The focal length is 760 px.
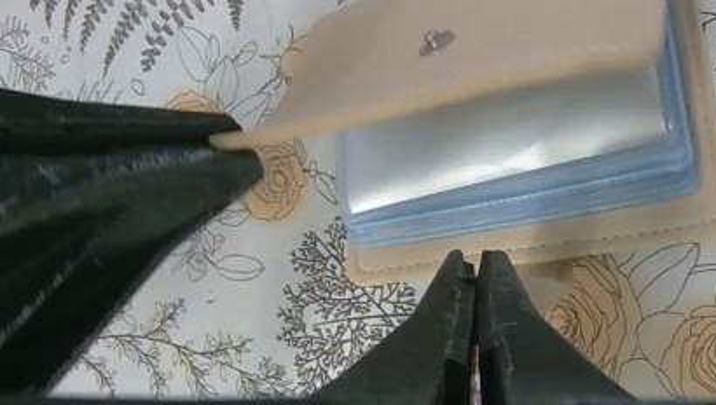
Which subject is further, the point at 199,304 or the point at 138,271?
the point at 199,304

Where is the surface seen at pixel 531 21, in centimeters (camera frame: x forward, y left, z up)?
(15.1, -3.6, 3.7)

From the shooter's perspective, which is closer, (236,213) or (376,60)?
(376,60)

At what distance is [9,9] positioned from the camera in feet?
1.121

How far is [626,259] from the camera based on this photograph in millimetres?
178

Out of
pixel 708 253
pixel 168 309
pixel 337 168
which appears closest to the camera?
pixel 708 253

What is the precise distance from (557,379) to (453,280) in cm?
4.5

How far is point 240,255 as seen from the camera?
0.253 meters

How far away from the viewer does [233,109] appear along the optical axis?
26.0 cm

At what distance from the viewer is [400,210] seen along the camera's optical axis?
20.2cm

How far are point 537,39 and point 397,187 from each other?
67mm

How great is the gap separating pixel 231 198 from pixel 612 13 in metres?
0.098

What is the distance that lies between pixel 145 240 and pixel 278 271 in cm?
7.2

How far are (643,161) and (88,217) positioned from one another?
0.116 metres

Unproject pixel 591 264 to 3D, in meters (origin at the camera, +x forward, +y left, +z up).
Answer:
(0.184, -0.059, -0.016)

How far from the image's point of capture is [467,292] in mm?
121

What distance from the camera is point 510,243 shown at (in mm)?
196

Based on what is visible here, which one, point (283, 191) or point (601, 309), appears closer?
point (601, 309)

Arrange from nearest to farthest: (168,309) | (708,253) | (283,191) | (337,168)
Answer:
(708,253) < (337,168) < (283,191) < (168,309)

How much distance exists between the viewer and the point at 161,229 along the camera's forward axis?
17.7 cm

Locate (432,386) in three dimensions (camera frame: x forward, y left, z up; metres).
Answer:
(0.082, -0.008, -0.020)

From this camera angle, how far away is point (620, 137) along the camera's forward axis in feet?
0.527

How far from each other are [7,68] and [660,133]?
0.281 m
